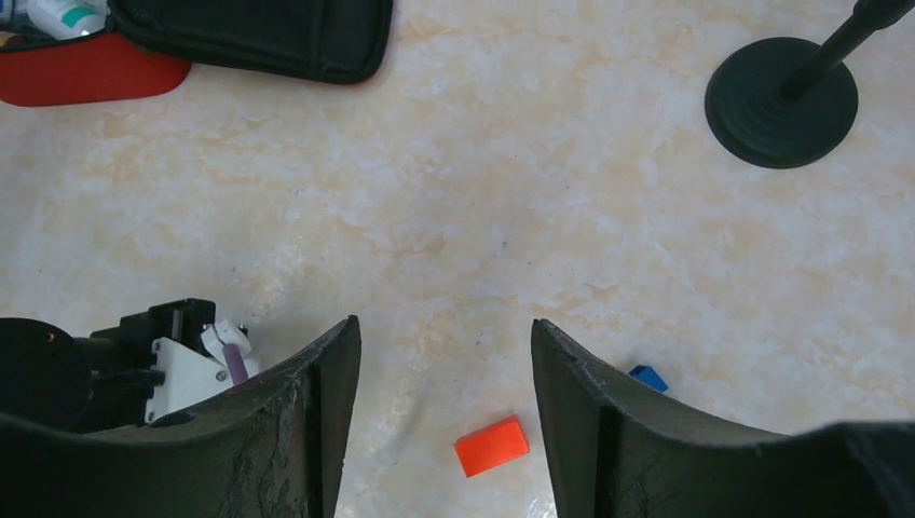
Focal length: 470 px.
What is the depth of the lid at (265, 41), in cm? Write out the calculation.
Real size ≈ 20.3 cm
Endpoints: (135, 41), (386, 41)
Size in pixels = 386 − 135 = 251 px
Depth = focal length × real size ÷ size in pixels = 470 × 20.3 ÷ 251 = 38.0 cm
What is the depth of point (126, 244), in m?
0.433
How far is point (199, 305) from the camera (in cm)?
29.3
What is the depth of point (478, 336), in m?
0.379
